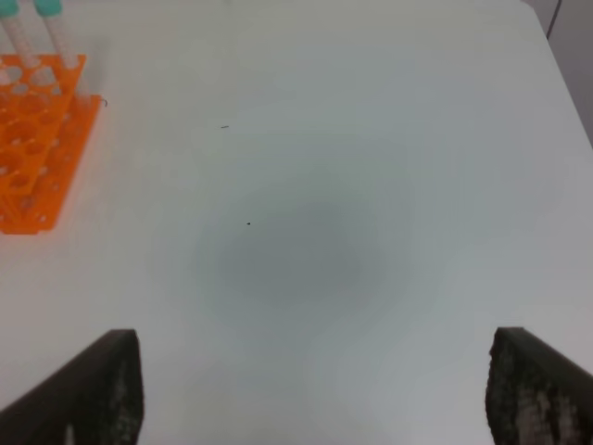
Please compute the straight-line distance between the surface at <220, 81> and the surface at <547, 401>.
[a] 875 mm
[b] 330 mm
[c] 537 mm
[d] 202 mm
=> [c]
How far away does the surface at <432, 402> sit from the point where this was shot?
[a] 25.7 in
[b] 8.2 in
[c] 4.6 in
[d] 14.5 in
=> [d]
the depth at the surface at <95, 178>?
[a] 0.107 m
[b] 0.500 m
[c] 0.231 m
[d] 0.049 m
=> [b]
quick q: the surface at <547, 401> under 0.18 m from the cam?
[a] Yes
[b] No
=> [a]
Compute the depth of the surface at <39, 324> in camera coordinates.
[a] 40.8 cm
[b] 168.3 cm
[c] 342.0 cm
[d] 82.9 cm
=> [a]
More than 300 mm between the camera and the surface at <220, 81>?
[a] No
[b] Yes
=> [b]
